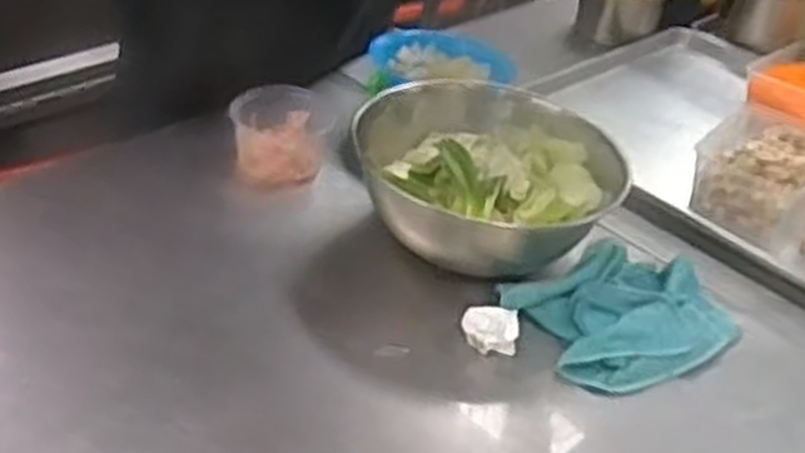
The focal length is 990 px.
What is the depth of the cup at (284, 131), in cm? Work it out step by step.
Edge pixels: (278, 85), (278, 189)
Physical size ~ 11.8 cm
Size in pixels = 189 - 85 = 104 px
Depth = focal length * physical size / size in pixels = 990 * 11.8 / 104 = 112.3 cm
